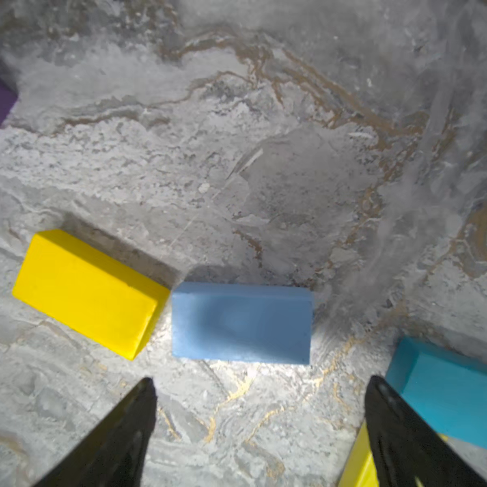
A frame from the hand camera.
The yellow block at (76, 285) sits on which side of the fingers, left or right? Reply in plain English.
I'd say left.
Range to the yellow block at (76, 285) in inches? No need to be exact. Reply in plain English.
Its depth is about 5 inches.
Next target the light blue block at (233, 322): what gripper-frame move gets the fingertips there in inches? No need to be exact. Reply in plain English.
1 inch to the left, 0 inches up and 1 inch forward to reach the light blue block at (233, 322).
